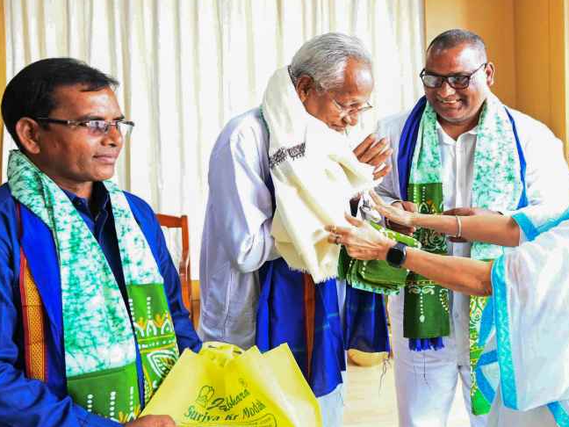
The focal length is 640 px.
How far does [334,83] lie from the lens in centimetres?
174

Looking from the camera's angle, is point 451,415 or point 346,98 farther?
point 451,415

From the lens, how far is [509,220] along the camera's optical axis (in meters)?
2.04

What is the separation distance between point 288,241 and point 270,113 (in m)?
0.35

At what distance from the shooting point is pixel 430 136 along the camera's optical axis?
91.6 inches

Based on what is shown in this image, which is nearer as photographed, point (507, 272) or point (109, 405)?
point (109, 405)

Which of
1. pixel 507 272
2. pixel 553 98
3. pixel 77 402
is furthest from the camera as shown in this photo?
pixel 553 98

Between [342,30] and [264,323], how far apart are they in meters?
3.58

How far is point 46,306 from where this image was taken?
130 cm

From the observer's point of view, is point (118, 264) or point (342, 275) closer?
point (118, 264)

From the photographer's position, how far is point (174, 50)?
4.78 metres

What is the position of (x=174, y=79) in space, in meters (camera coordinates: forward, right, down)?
(4.79, -0.82, -1.00)

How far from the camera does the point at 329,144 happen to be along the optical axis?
1.74 meters

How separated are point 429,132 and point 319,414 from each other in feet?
4.05

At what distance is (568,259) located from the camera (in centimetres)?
152

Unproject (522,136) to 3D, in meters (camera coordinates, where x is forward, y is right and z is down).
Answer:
(2.31, 0.87, -0.28)

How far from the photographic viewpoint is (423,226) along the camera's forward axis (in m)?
2.12

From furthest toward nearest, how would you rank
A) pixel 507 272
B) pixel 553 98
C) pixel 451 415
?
pixel 553 98 > pixel 451 415 > pixel 507 272

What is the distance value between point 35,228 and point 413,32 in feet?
13.6

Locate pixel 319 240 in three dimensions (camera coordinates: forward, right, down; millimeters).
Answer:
(1705, 93, 71)

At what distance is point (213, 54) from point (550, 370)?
12.5 ft

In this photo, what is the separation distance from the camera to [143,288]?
58.6 inches

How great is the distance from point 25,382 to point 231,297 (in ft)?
2.26
